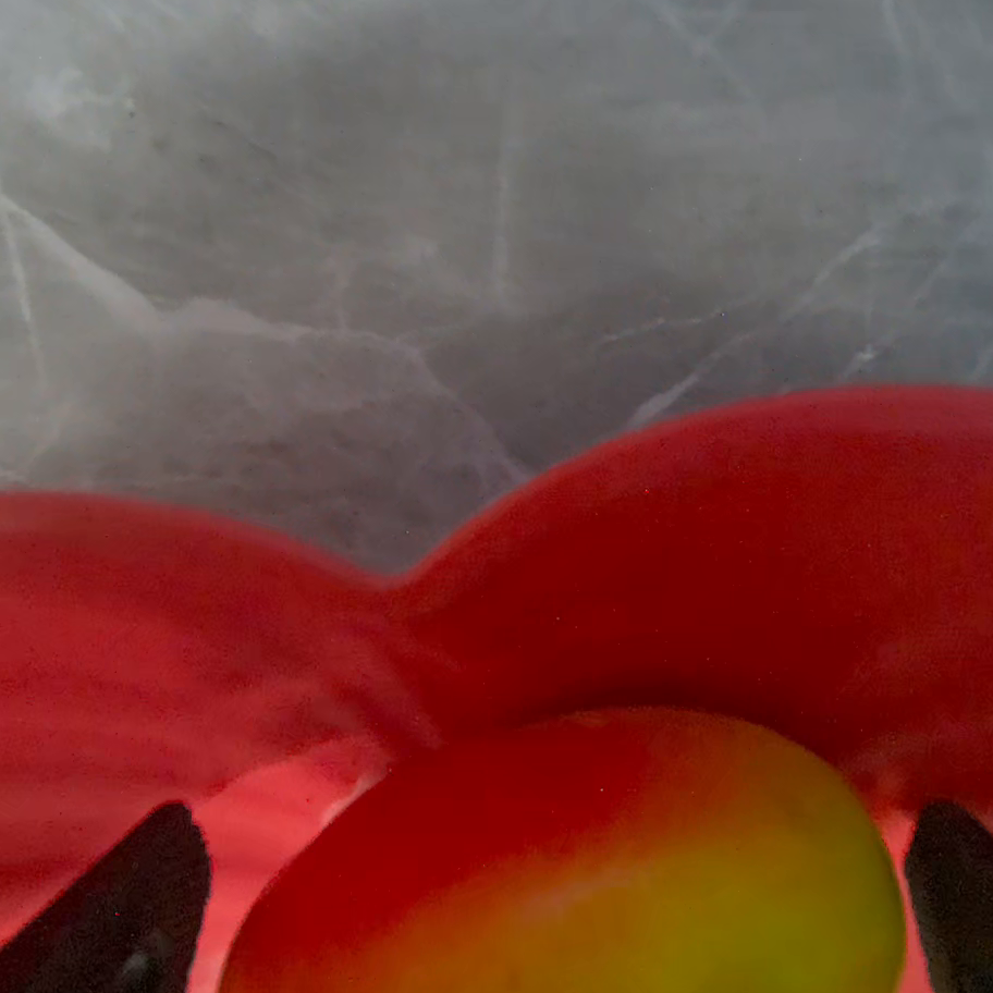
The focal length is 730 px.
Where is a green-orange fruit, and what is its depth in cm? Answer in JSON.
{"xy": [603, 908], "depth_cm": 7.1}
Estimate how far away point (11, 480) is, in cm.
10.9
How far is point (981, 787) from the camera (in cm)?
9.0
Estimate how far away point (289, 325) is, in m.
0.102
